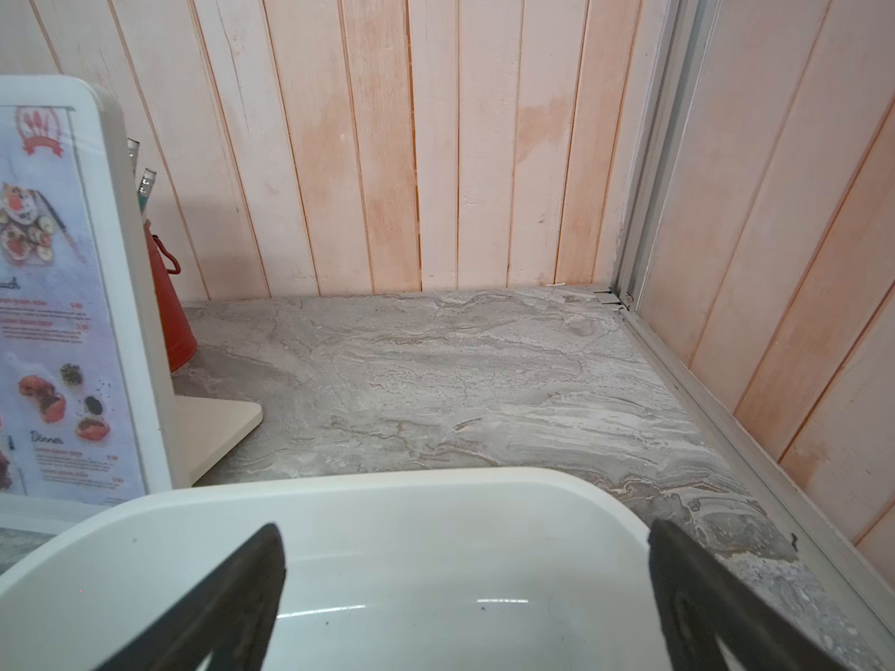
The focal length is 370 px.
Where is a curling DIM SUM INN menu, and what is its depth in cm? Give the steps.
Position in the image: (42, 411)
Opposite edges: (49, 108), (49, 497)
Apparent size = 497 - 108 = 389 px
True size ~ 20.1 cm
Distance = focal length * true size / apparent size = 370 * 20.1 / 389 = 19.1 cm
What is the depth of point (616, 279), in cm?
51.7
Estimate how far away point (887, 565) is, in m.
0.237
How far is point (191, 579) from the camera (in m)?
0.175
